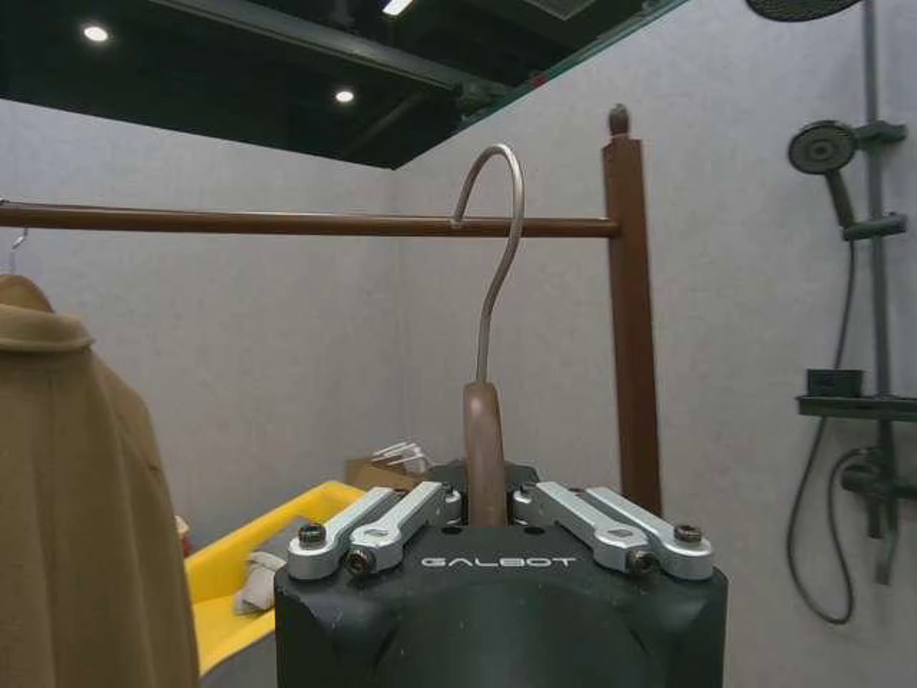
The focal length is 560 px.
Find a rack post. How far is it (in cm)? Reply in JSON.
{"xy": [622, 156], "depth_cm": 69.8}
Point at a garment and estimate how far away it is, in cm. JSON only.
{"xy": [62, 390], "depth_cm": 50.4}
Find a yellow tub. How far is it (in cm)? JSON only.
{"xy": [215, 569], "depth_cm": 203.0}
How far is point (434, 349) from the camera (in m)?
2.611
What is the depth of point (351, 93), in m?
5.432
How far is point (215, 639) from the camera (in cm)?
168.9
